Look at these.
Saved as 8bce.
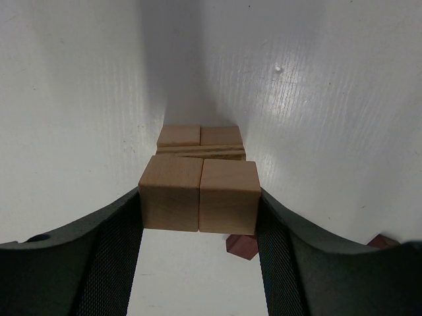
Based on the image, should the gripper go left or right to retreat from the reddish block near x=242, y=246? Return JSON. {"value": "left"}
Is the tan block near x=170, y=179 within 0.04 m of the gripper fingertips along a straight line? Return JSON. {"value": true}
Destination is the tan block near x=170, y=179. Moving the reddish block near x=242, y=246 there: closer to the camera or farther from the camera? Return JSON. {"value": "closer"}
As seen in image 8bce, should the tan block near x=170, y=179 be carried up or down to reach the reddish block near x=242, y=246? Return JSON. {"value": "down"}
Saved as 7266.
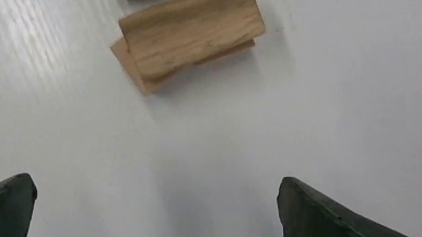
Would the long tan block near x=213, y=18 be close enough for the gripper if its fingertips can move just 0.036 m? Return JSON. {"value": false}
